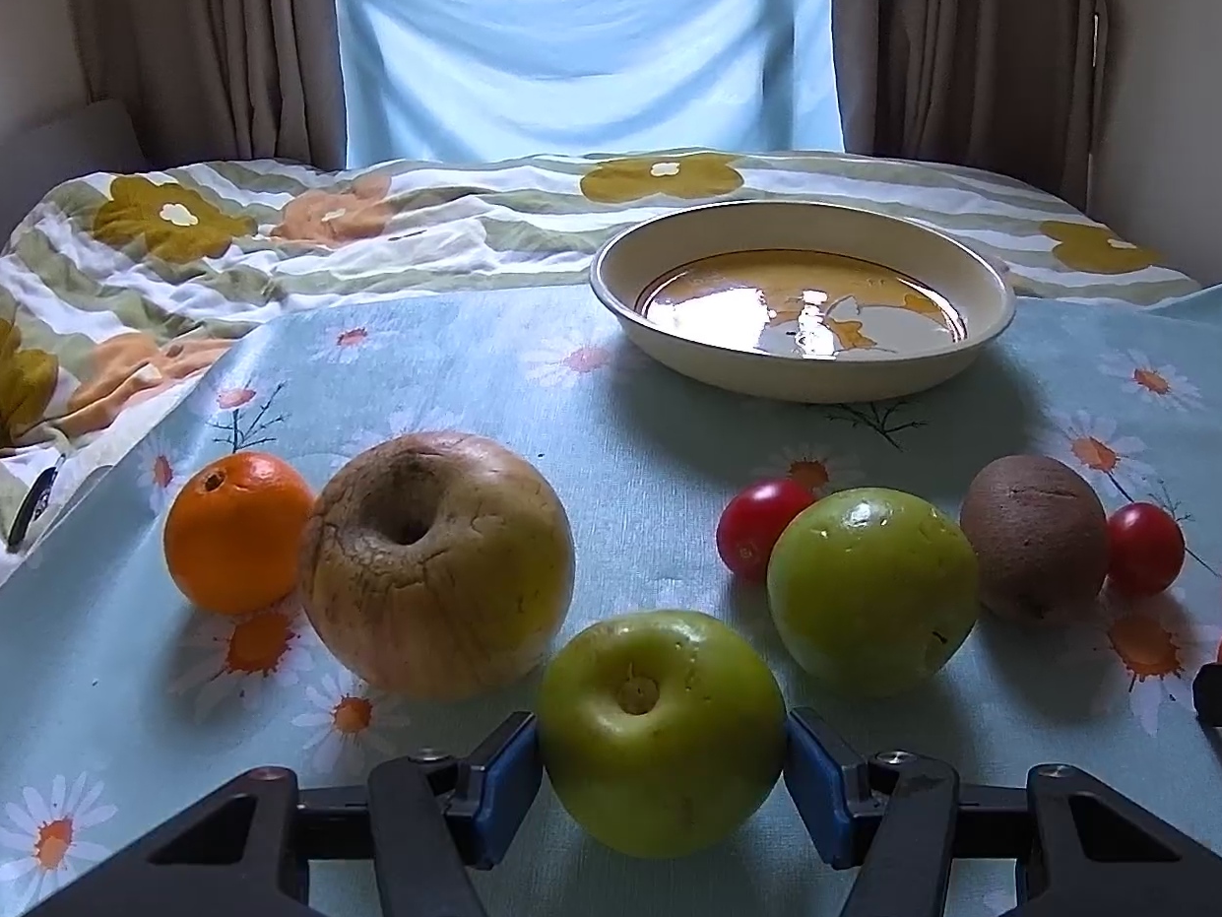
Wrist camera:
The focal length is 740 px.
On the screen, to get to the kiwi, which vertical direction does the green apple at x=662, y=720 need to take? Answer in JSON.

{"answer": "up"}

Moving the green apple so it sits at the kiwi: farther from the camera, or closer to the camera? Answer in JSON.

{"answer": "farther"}

With the kiwi as reference, answer right or left: where is the green apple in the image? Answer in JSON.

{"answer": "left"}

Is the green apple skinnier than 0.07 m? Answer in JSON.

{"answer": true}

